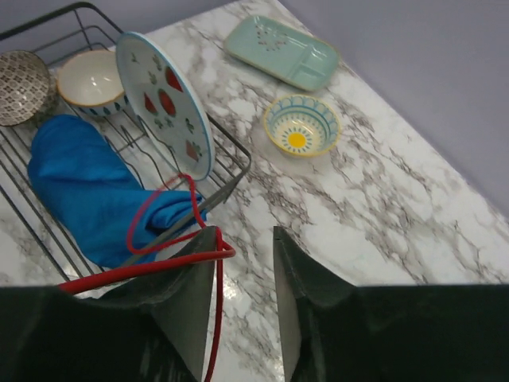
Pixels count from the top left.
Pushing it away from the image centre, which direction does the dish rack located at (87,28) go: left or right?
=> left
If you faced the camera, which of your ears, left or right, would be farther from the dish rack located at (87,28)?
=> left
